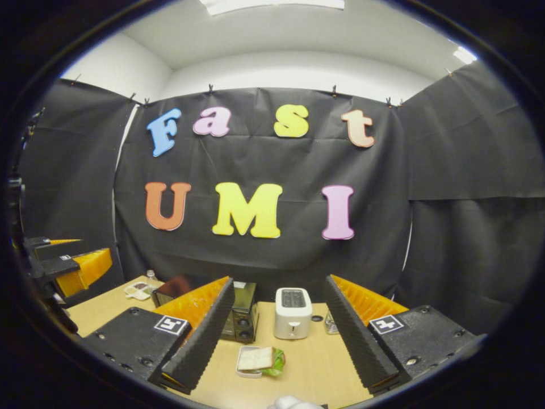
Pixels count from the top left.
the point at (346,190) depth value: 34 in
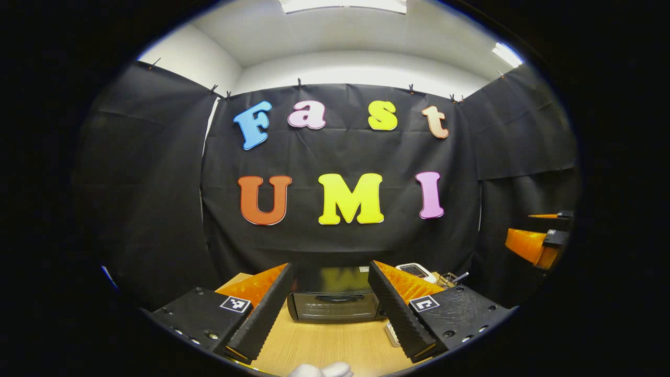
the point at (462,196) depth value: 30 in
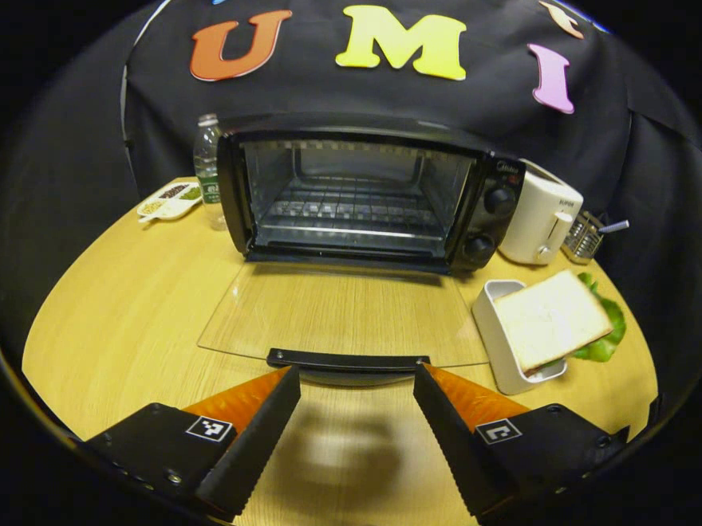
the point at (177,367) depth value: 8 in
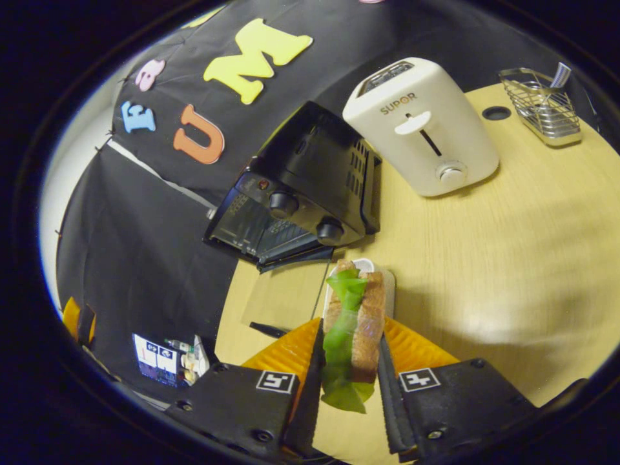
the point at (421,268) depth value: 8 in
